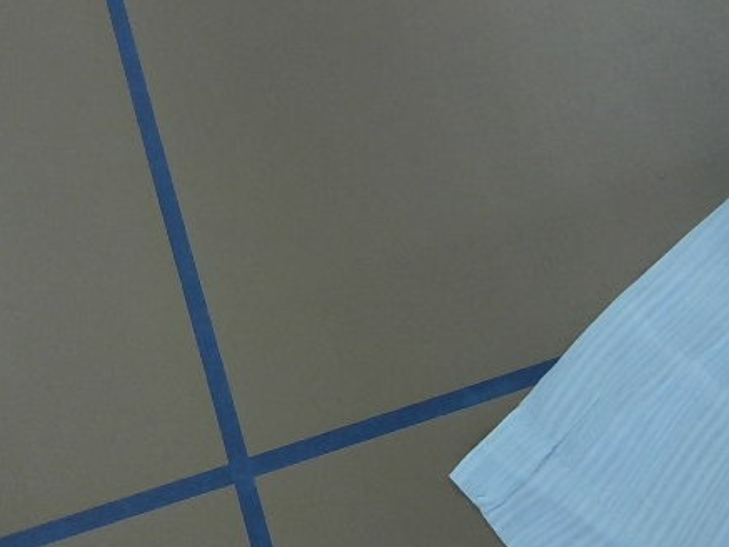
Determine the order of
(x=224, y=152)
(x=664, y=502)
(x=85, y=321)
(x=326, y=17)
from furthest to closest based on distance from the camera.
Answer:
(x=326, y=17) → (x=224, y=152) → (x=85, y=321) → (x=664, y=502)

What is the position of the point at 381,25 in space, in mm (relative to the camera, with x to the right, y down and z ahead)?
(10, -144, 456)

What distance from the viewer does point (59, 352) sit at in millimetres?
395

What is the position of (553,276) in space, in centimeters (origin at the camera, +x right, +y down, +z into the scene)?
(9.8, 0.1, 40.6)

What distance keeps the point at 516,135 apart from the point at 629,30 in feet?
0.316

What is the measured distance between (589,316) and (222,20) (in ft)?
0.878

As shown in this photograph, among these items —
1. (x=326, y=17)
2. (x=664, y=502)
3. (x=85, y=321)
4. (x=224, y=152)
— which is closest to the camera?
(x=664, y=502)

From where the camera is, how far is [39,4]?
46.4 centimetres

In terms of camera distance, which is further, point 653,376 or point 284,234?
point 284,234

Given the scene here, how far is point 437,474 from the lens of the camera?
1.226 feet

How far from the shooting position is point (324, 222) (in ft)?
1.368

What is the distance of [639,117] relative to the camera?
0.435 meters

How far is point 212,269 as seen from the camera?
1.341ft

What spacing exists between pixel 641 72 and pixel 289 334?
0.811 ft

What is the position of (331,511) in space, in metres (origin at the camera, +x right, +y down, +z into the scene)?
(-0.016, 0.114, 0.368)

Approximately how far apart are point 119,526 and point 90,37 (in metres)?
0.277

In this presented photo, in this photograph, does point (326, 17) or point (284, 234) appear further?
point (326, 17)

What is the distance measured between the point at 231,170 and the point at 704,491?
0.954ft

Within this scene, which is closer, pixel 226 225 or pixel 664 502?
pixel 664 502

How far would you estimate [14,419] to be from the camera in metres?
0.384

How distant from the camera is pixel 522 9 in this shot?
459 millimetres

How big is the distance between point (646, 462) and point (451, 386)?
0.328 feet

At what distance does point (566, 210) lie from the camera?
0.417 metres
